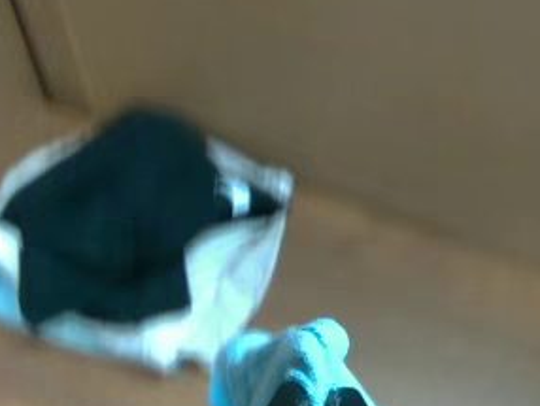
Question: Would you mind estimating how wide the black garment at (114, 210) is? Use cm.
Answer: 18.8 cm

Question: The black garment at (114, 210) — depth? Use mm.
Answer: 579 mm

